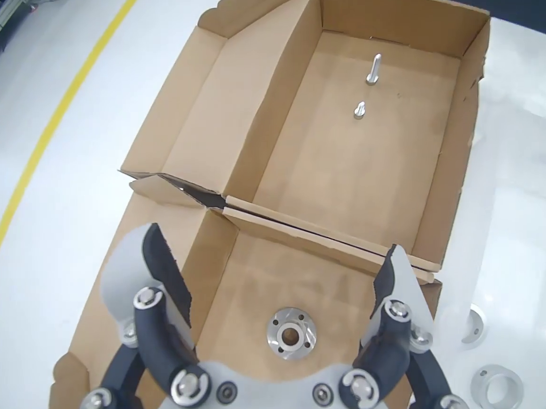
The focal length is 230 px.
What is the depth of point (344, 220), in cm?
27.4
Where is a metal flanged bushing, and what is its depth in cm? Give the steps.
Position in the image: (291, 328)
Endpoints: (291, 307), (291, 359)
Apparent size = 359 - 307 = 52 px
Physical size ≈ 5.6 cm
Depth = focal length × physical size / apparent size = 230 × 5.6 / 52 = 24.8 cm
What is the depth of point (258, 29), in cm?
32.5
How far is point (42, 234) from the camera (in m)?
1.165
